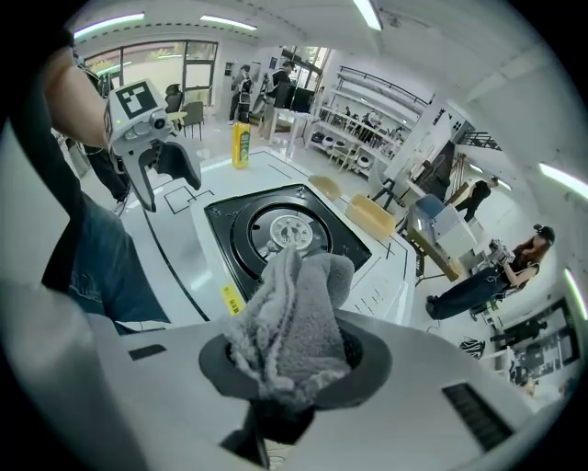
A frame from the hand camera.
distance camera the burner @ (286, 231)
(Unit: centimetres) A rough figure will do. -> 22
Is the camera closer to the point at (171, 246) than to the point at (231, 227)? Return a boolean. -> false
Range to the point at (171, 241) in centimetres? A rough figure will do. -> 23
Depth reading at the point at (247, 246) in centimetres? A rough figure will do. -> 18
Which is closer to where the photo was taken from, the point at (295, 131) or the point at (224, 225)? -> point at (224, 225)
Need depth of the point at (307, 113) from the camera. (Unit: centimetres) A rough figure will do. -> 212
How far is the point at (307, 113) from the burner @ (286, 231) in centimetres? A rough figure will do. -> 304
